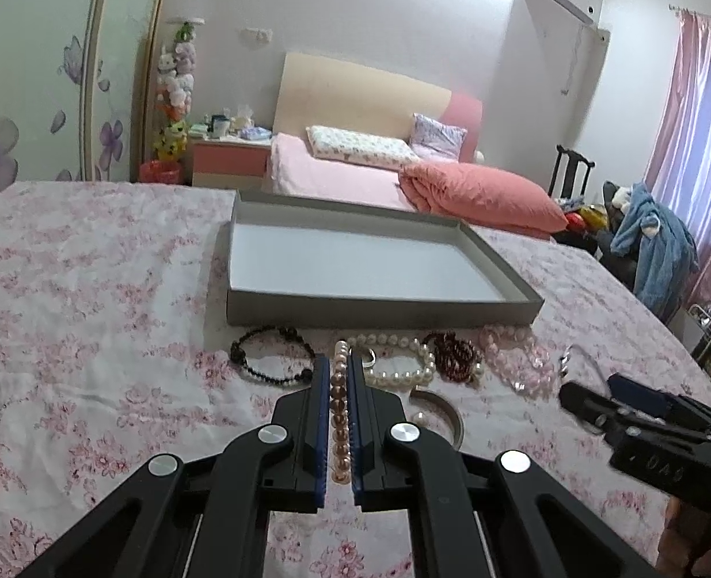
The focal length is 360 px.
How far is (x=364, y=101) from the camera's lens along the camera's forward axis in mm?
2087

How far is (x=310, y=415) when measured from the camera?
0.09 meters

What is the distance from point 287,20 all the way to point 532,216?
5.951ft

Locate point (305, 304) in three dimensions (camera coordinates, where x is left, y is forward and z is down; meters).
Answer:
(0.038, 0.267, 0.012)

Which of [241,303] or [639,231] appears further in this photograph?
[639,231]

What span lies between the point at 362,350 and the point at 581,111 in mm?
3467

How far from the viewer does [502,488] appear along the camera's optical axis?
0.06m

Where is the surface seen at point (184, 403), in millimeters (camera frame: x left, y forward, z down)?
(105, 194, 72)

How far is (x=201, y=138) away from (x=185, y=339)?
74.87 inches

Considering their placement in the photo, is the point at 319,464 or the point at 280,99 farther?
the point at 280,99

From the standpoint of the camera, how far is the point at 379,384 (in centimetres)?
25.1

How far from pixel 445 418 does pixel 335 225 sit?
0.939 feet

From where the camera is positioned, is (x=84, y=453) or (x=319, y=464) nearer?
(x=319, y=464)

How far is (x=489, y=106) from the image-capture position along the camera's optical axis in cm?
235.0

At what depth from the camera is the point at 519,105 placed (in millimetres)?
2392

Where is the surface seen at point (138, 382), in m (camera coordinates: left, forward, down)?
(0.139, 0.194, 0.062)

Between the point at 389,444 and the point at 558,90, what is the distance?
3.41 meters

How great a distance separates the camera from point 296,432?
8.0 centimetres

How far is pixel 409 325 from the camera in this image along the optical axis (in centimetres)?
31.1

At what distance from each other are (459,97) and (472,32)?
1.769 feet

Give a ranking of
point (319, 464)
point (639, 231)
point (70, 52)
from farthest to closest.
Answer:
1. point (639, 231)
2. point (70, 52)
3. point (319, 464)

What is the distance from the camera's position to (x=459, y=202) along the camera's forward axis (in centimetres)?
131.0

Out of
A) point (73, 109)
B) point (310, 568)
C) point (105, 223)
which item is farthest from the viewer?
point (73, 109)
